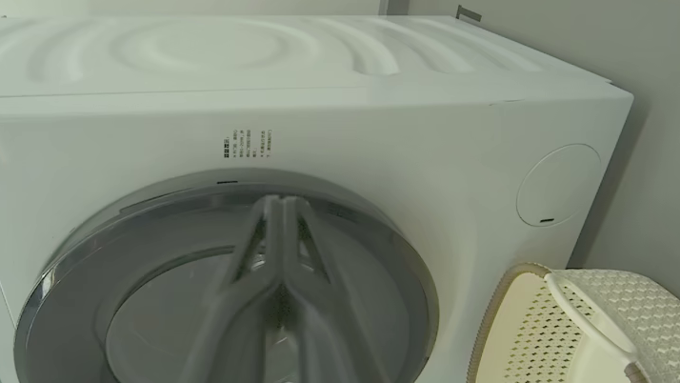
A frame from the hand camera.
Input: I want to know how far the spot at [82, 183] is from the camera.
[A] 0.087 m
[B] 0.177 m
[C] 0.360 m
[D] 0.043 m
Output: [C] 0.360 m
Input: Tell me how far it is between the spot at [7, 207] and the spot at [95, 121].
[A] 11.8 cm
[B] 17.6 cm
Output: [A] 11.8 cm
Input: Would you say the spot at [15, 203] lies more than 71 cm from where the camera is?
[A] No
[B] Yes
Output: [A] No
